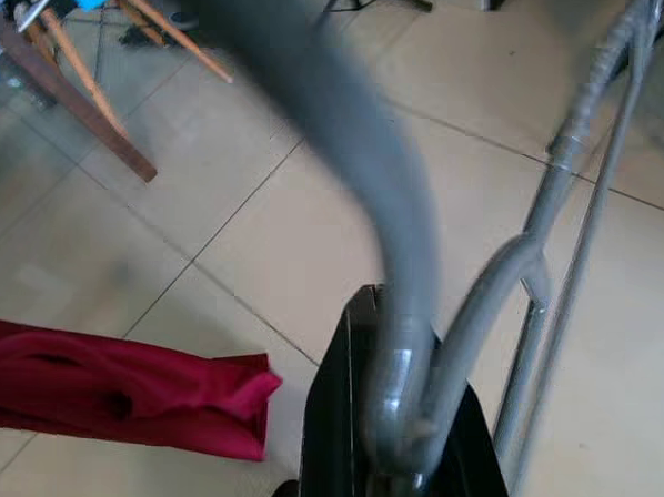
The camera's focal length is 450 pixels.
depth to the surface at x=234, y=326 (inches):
35.4
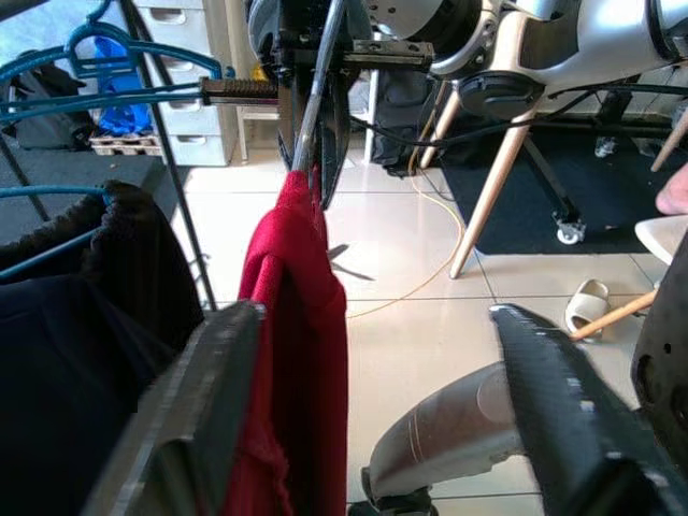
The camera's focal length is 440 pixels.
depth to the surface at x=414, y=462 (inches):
22.2
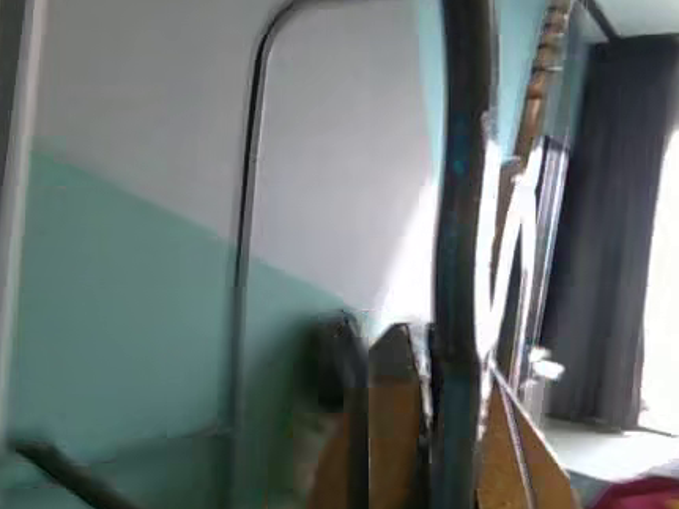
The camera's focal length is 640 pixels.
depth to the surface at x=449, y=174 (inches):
2.4
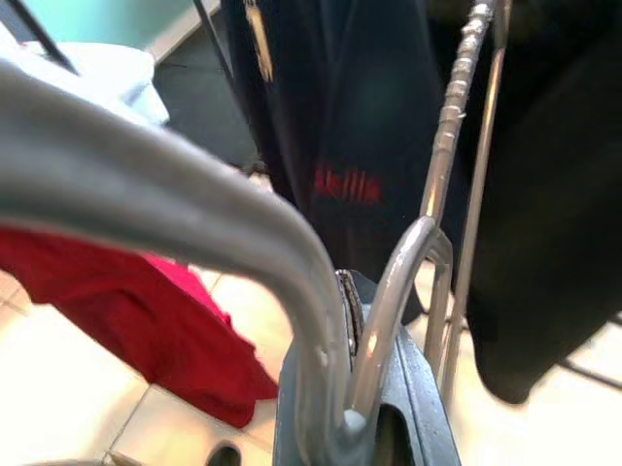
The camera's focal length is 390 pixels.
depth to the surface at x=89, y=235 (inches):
2.3
